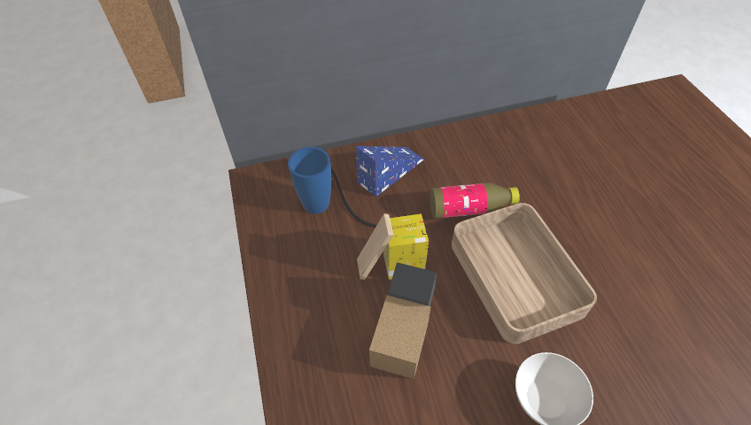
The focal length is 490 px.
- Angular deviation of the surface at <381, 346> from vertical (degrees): 90
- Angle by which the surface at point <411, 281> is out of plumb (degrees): 74
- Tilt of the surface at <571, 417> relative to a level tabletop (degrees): 53
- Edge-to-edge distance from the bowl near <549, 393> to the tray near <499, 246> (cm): 3.6
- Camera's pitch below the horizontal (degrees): 52
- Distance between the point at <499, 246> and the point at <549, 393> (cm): 25.5
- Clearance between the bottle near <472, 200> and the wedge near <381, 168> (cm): 7.8
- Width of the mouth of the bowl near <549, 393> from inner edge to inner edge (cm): 9.9
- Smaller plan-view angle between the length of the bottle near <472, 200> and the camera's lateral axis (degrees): 6
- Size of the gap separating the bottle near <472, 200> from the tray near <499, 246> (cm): 1.3
